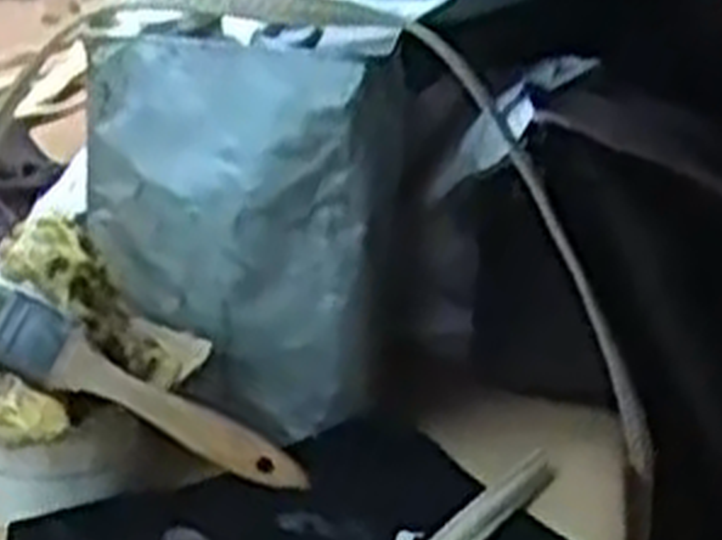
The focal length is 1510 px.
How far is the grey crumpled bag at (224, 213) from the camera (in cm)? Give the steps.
Endpoints: (279, 41), (281, 444)
Physical size ≈ 21.9 cm
Apparent size = √((281 − 279)² + (444 − 41)²) = 403 px
Distance from the camera = focal length × physical size ÷ apparent size = 1510 × 21.9 ÷ 403 = 82.1 cm
